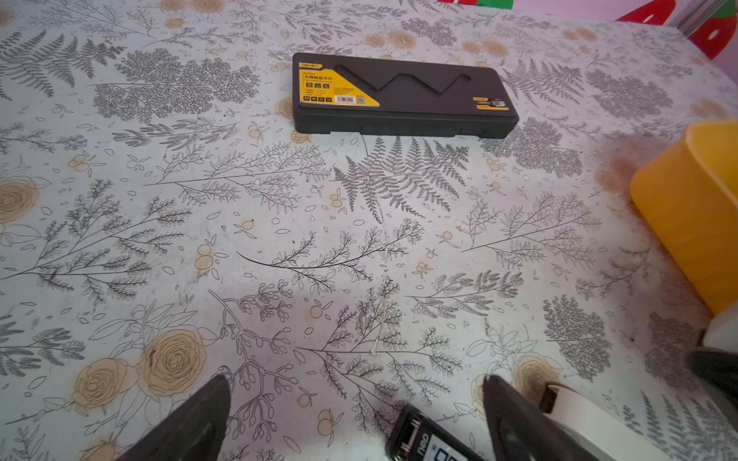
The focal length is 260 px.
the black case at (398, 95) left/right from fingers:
right 47 millimetres
